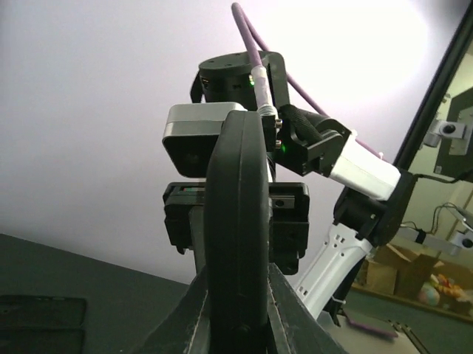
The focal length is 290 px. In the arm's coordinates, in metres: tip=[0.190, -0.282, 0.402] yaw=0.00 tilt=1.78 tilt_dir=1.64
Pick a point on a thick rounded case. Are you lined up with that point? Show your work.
Thick rounded case: at (236, 221)
Going straight down, the gripper lands: below the picture
Offset right in the picture ≈ -0.010 m
Offset up in the picture ≈ -0.025 m, after correcting for the viewing angle (in raw pixels, the point is above the landing spot)
Picture right, in the arm's axes = (cos(yaw), sin(yaw)) = (cos(0.00), sin(0.00)) = (1.000, 0.000)
Picture up, in the arm's axes = (-sin(yaw), cos(yaw)) = (0.000, 1.000)
Move = offset right * picture right + offset up * picture up = -0.010 * (1.000, 0.000) + (-0.025) * (0.000, 1.000) = (-0.010, -0.025) m
Goal = tip + move = (0.190, -0.282) + (-0.010, -0.025) = (0.180, -0.307) m
Length of the move = sqrt((-0.010)^2 + (-0.025)^2) = 0.027 m
Lined up (within 0.02 m)? 0.027 >= 0.02, so no
